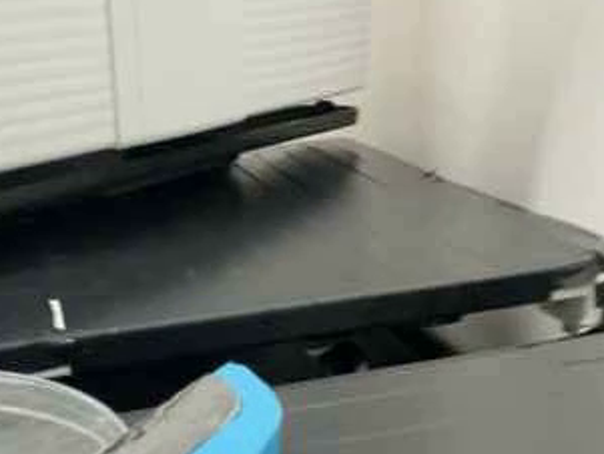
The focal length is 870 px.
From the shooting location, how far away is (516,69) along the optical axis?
0.47 m

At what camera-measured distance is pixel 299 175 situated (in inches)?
18.37

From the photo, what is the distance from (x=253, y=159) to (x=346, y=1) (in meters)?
0.10

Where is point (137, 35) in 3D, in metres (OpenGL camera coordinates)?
(-0.069, 0.080, -0.369)

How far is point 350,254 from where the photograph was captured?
0.34 metres

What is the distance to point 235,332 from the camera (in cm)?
28.5

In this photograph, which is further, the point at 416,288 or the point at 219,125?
the point at 219,125

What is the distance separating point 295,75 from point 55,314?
21.8 cm

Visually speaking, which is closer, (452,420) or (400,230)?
(452,420)

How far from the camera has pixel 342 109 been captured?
0.52 m

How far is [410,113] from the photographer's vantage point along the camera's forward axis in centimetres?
54.3

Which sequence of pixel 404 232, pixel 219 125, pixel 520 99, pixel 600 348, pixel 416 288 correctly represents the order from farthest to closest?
pixel 520 99, pixel 219 125, pixel 404 232, pixel 416 288, pixel 600 348

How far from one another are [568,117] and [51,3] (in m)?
0.24

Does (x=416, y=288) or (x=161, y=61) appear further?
(x=161, y=61)

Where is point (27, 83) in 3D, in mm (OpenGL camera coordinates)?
(-105, 55, -330)

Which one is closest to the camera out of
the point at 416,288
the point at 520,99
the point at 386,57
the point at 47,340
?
the point at 47,340

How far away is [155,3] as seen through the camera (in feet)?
1.23

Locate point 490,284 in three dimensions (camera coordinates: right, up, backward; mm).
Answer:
(66, -21, -322)

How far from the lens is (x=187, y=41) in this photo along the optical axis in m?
0.39

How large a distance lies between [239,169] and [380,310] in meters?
0.19

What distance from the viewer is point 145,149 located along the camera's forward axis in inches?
15.81

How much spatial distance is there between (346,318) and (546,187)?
0.627 ft

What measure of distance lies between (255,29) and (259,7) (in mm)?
10
